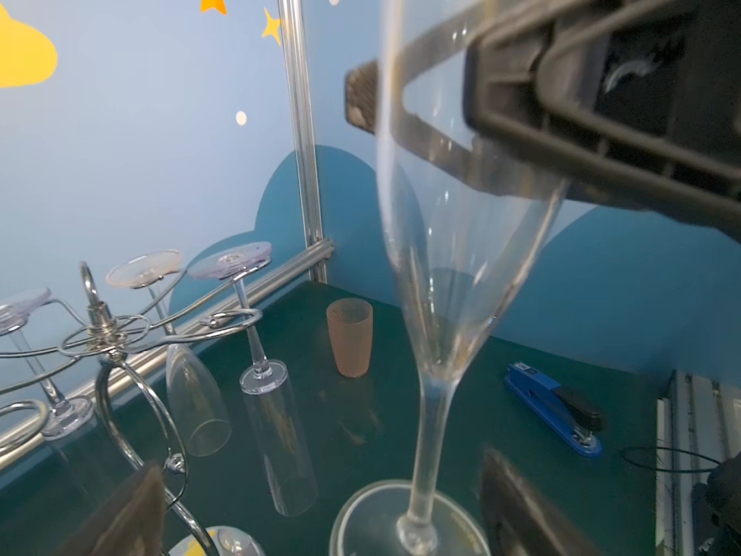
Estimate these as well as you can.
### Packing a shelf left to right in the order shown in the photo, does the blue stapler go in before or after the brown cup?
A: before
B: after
B

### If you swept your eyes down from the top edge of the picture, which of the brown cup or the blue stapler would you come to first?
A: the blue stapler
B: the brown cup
B

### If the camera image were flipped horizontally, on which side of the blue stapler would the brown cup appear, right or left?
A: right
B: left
A

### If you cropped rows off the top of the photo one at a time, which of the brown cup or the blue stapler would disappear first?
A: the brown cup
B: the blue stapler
A

